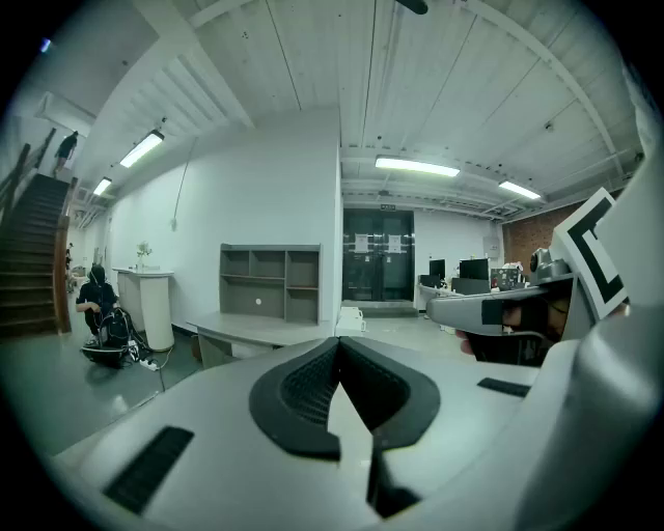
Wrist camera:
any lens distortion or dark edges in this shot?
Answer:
Yes, strong fisheye distortion with dark corners.
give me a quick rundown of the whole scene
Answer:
A wide fisheye view of an indoor workspace with white walls, a white ceiling and strip lights. A person is seated on the left near a staircase, a desk with a hutch stands against the wall, and monitors sit on desks to the right. The gripper's pale body and dark jaws fill the foreground.
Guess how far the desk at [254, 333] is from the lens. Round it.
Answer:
Around 3 ft.
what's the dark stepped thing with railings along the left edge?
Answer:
It's a staircase going up.
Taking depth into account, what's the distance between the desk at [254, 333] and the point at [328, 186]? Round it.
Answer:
Around 4 ft.
